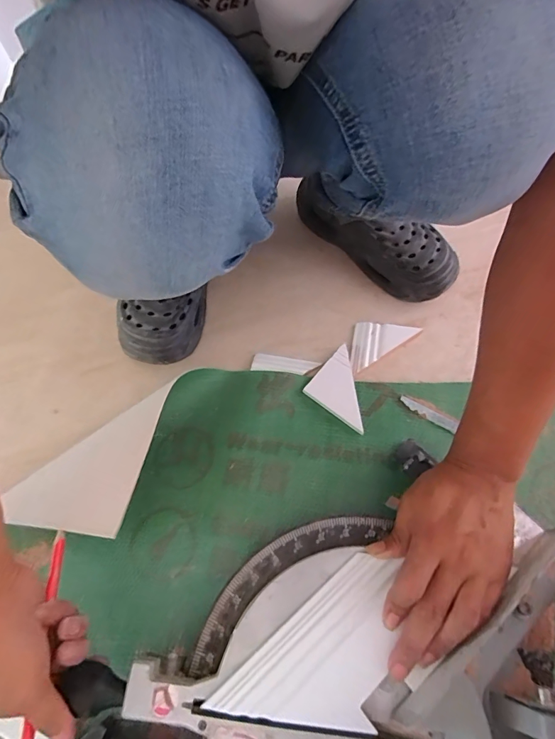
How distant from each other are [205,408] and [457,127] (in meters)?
0.414

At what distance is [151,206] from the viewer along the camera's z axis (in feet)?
0.594

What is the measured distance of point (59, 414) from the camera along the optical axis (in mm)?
544

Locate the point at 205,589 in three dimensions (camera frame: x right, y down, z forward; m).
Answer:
(-0.079, 0.240, 0.431)

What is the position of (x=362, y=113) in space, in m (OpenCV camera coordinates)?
(0.048, -0.145, 0.224)

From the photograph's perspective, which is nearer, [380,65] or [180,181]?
[180,181]

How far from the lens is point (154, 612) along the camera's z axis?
1.400ft

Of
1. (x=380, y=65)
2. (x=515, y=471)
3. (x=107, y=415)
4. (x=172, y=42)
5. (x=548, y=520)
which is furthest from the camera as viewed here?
(x=107, y=415)

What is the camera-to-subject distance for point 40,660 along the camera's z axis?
12.30 inches

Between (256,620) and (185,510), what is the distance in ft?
0.526

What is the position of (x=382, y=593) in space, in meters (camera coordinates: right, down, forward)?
(0.090, 0.193, 0.341)

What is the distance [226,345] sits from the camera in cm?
57.3

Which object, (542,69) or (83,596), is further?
(83,596)

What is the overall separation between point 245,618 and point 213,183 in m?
0.347

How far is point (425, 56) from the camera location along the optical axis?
0.185 metres

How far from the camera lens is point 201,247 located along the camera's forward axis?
8.14 inches

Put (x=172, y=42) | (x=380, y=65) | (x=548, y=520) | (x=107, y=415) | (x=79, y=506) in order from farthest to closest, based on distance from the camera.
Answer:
(x=107, y=415) → (x=548, y=520) → (x=79, y=506) → (x=380, y=65) → (x=172, y=42)

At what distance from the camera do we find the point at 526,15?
17.7 cm

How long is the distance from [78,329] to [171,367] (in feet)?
0.570

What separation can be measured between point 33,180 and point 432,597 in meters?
0.375

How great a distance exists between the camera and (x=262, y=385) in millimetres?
527

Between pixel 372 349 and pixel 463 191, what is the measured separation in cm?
33.2

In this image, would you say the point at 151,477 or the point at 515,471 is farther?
the point at 151,477
